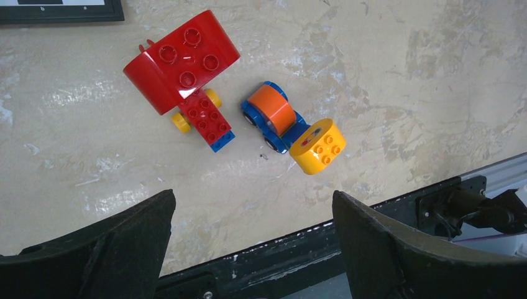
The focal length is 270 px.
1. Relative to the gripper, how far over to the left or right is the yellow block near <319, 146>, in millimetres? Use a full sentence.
Laterally, the yellow block near <319, 146> lies away from the gripper tips by 63 millimetres to the right.
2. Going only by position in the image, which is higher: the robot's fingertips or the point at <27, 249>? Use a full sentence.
The robot's fingertips are higher in the image.
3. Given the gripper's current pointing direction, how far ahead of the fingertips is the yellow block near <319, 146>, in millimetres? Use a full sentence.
The axial distance from the jaws to the yellow block near <319, 146> is 115 millimetres.
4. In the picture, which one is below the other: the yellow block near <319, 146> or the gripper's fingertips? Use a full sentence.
In the picture, the gripper's fingertips are below the yellow block near <319, 146>.
